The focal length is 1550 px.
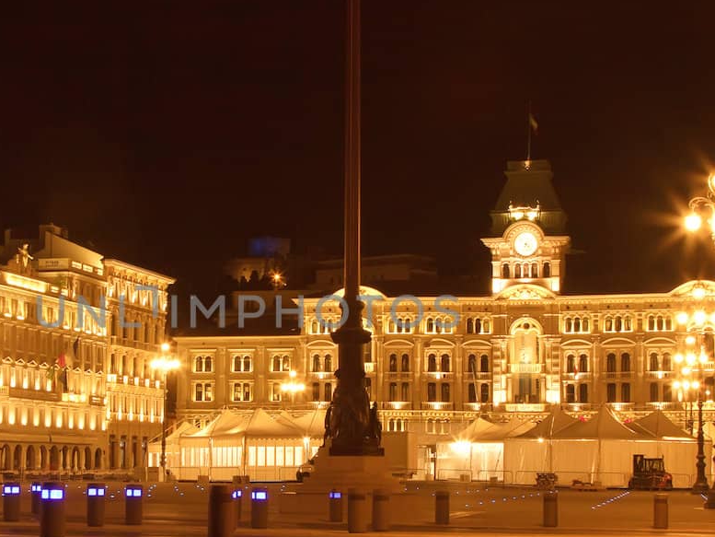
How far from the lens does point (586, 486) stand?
77091mm

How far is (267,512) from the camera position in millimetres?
29410

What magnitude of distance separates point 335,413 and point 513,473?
50.5 metres

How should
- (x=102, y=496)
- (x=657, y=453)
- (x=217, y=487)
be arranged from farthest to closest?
(x=657, y=453), (x=102, y=496), (x=217, y=487)

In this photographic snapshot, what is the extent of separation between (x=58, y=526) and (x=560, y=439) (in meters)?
45.2

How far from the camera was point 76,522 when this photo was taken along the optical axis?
31853 millimetres

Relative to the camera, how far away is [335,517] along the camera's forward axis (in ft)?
101

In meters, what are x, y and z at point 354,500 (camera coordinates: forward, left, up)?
(27.99, 0.05, -4.19)

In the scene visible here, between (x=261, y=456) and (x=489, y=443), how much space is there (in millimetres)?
12789

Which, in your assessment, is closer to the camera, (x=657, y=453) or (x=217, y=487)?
(x=217, y=487)

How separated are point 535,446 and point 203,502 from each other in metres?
29.2

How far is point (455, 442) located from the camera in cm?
8001

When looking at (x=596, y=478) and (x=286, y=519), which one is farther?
(x=596, y=478)

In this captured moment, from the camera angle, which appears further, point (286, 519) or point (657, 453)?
point (657, 453)

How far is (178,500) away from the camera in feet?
161

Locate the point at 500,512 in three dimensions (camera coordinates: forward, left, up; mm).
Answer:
(42210, -3848, -6602)

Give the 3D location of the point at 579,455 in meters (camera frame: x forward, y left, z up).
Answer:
(76.85, -10.84, -9.17)

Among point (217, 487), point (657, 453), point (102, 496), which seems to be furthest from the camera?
point (657, 453)

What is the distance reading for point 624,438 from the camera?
63.6 m

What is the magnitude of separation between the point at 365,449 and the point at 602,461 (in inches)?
1790

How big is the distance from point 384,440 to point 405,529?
1615 inches

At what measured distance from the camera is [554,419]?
237ft

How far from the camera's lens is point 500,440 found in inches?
2884
